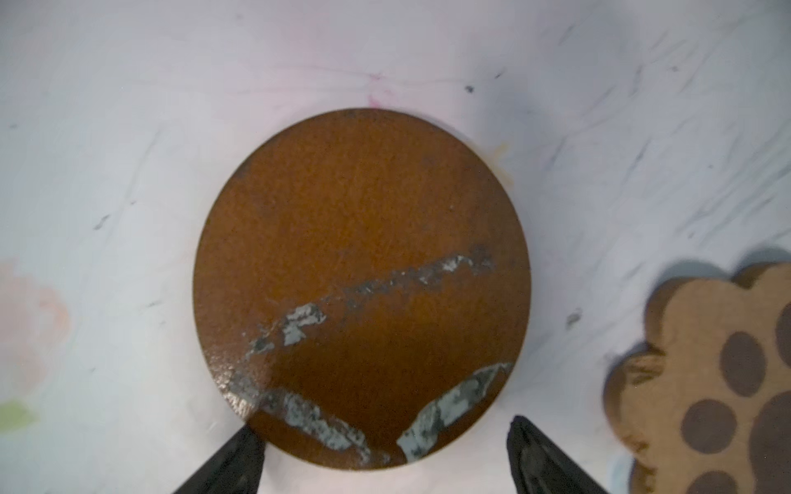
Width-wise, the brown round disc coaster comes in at 11.2 cm.
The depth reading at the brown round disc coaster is 9.2 cm.
